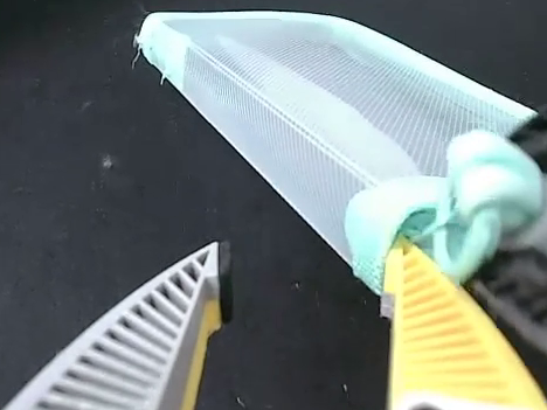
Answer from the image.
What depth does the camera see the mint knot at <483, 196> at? Around 3.3 inches
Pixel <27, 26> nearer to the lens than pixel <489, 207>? No
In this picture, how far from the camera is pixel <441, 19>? Around 12.7 inches
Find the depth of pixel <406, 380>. Around 3.2 inches
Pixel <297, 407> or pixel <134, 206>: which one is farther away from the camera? Pixel <134, 206>
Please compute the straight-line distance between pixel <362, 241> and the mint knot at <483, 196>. Around 1.7 inches
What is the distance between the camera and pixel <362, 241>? Around 4.9 inches
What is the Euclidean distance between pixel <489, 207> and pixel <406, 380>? Around 1.2 inches
